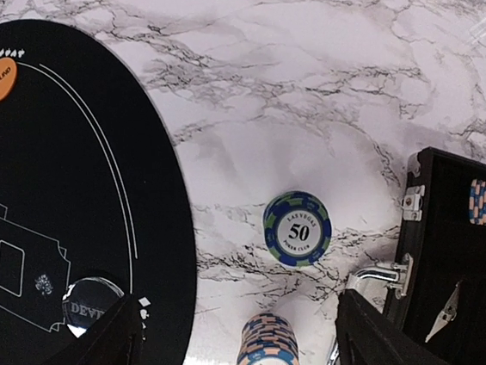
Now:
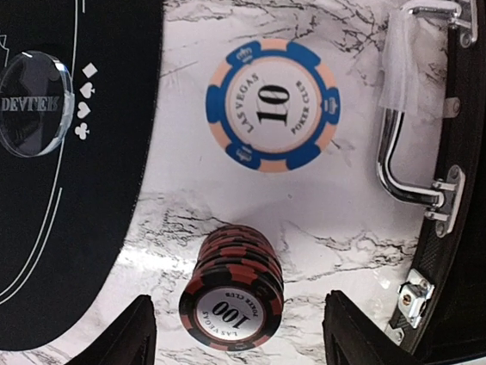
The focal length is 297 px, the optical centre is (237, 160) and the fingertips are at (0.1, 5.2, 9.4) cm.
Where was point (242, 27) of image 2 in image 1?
[250, 287]
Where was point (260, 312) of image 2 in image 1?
out of view
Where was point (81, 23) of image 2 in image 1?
[135, 265]
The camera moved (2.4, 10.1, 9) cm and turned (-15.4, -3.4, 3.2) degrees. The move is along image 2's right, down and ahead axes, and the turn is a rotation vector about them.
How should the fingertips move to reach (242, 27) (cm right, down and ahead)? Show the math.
Same point in image 1: (250, 287)
Lens distortion: too large to triangulate
Depth by eye ≈ 13.6 cm
Right of the camera ≈ 0.2 cm
Down from the camera ≈ -6.5 cm
From the fingertips = (right, down, depth) - fingertips = (0.2, -6.5, 13.6) - (0.1, 5.2, 9.4) = (0.1, -11.7, 4.2) cm
Would closing now pinch that exact spot? no
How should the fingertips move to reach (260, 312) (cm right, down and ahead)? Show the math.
Same point in image 1: out of view, so can't triangulate
Depth by eye ≈ 10.1 cm
Right of the camera ≈ 0.9 cm
Down from the camera ≈ 5.7 cm
From the fingertips = (right, down, depth) - fingertips = (0.9, 5.7, 10.1) - (0.1, 5.2, 9.4) = (0.8, 0.5, 0.7) cm
Would closing now pinch that exact spot? yes
